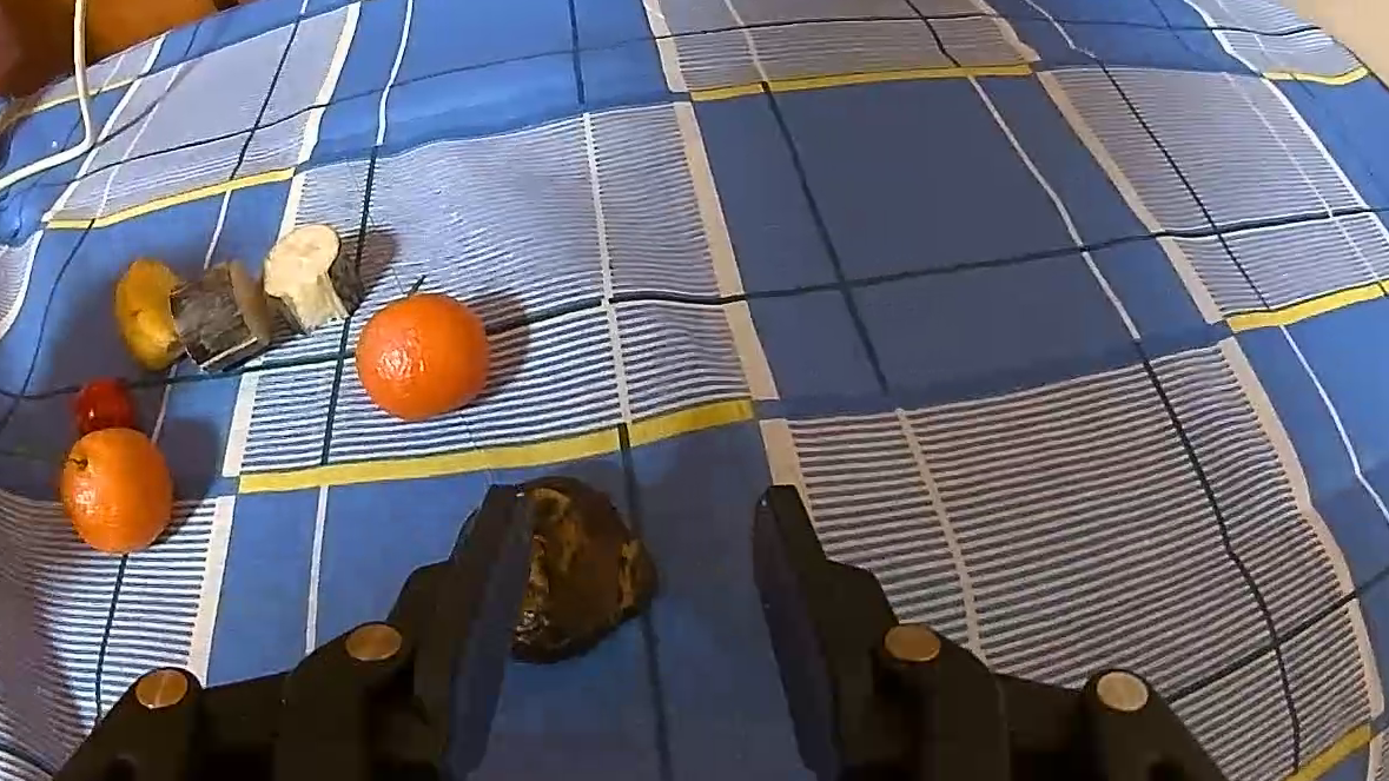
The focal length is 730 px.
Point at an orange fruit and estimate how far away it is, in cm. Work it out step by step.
Pixel: (423, 346)
Edges: (402, 299), (442, 412)
Size in pixels = √((442 − 402)² + (412 − 299)²) = 120 px
Real size ≈ 3.4 cm
Distance from the camera = focal length × real size ÷ size in pixels = 730 × 3.4 ÷ 120 = 20.7 cm
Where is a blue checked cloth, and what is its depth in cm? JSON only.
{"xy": [986, 219], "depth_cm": 23.8}
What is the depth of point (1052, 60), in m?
0.29
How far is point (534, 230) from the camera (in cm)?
25.3
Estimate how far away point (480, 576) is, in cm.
9.1
